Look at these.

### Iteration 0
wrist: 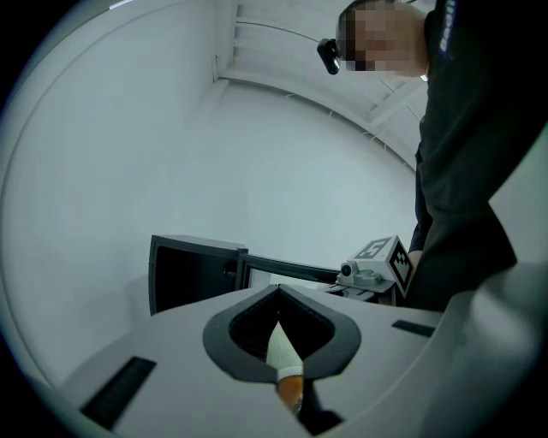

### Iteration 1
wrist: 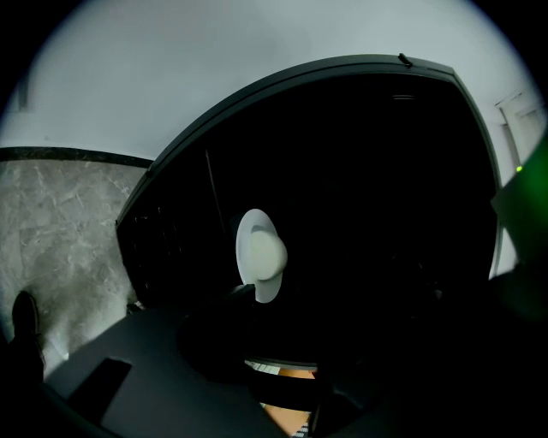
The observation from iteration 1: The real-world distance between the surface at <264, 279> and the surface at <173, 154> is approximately 22.7 centimetres.
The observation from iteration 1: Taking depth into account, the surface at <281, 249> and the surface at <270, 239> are 2.3 centimetres apart.
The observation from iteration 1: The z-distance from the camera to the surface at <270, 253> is 18.4 centimetres.
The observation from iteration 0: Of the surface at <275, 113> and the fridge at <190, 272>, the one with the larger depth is the surface at <275, 113>.
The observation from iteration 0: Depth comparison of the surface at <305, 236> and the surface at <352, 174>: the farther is the surface at <352, 174>.
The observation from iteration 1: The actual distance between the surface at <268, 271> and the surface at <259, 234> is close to 5.5 centimetres.
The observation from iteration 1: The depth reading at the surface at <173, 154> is 14.5 centimetres.
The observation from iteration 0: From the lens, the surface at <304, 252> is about 102.0 centimetres away.
